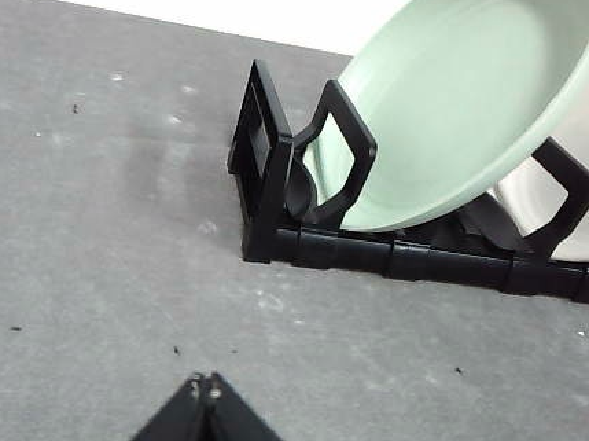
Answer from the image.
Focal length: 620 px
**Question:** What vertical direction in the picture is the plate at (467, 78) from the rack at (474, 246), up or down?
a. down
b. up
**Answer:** b. up

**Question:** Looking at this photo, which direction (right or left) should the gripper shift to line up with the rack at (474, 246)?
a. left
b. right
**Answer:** b. right

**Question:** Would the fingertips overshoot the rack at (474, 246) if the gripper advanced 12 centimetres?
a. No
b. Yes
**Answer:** a. No

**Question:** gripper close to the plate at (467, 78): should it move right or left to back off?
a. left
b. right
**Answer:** a. left

